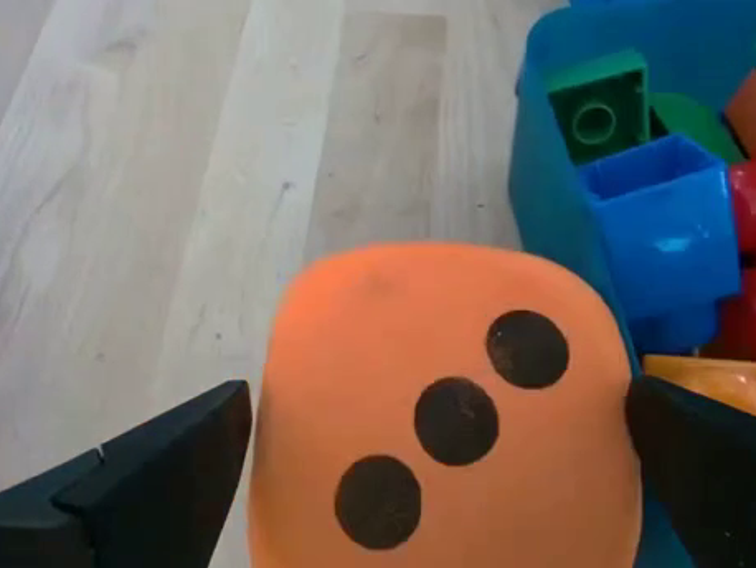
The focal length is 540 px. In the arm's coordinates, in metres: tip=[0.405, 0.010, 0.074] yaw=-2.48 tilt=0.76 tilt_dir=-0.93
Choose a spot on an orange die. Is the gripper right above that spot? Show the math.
Orange die: at (286, 380)
Spot straight below the gripper: (434, 395)
Error right in the image ≈ -0.030 m
Error up in the image ≈ 0.002 m
Image right, in the arm's axes = (cos(yaw), sin(yaw)) = (cos(-2.48), sin(-2.48)) = (-0.789, -0.614)
Image up, in the arm's axes = (-sin(yaw), cos(yaw)) = (0.614, -0.789)
Move = error right × image right + error up × image up = -0.030 × (-0.789, -0.614) + 0.002 × (0.614, -0.789) = (0.025, 0.017) m
Target = tip + move = (0.405, 0.010) + (0.025, 0.017) = (0.430, 0.027) m
Length of the move = √(0.025² + 0.017²) = 0.030 m
Lined up (within 0.02 m)? 0.030 ≥ 0.02, so no
